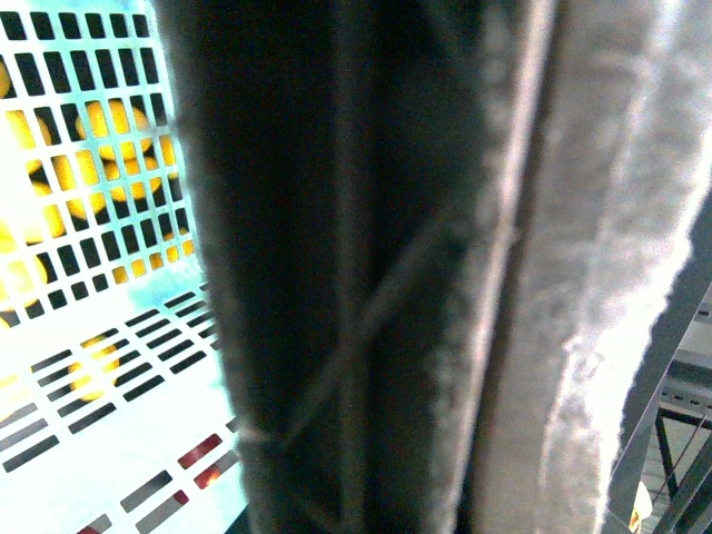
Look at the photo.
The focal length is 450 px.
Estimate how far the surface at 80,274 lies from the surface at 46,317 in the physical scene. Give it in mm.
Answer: 32 millimetres
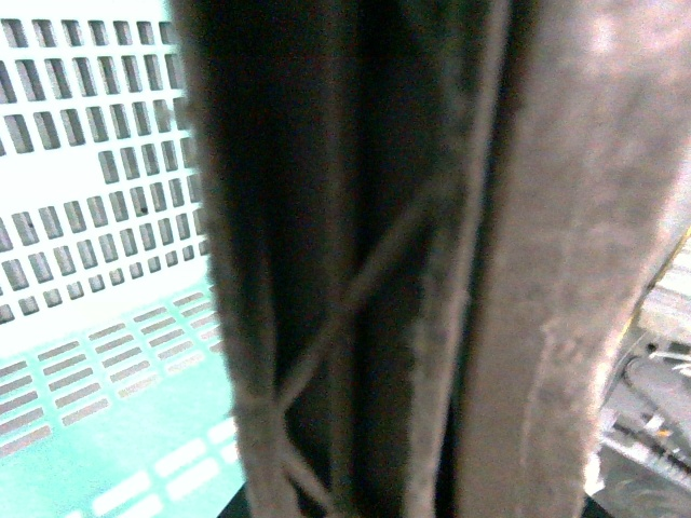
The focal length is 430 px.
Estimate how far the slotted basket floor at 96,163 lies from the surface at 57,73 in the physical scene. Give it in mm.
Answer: 49 millimetres
